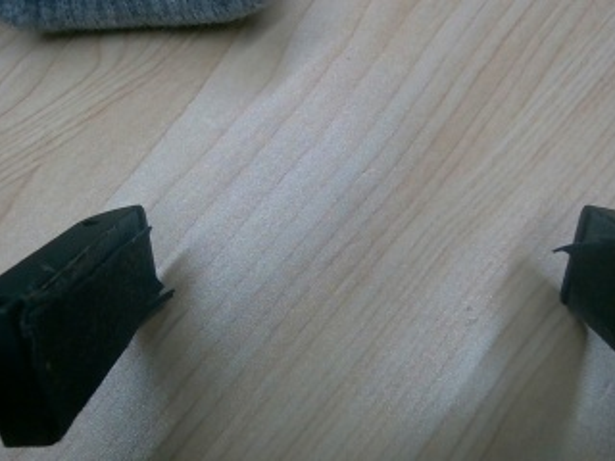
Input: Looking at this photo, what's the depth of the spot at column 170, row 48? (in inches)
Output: It's 5.0in away.
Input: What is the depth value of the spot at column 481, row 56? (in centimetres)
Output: The camera is 12.1cm from the spot at column 481, row 56.
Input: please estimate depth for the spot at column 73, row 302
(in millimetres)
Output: I'd say 63mm.
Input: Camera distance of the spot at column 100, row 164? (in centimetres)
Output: It's 11.2cm away.
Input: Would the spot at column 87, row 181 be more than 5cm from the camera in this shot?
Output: Yes
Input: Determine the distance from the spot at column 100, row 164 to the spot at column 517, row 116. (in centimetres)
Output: About 11.3cm, straight-line.
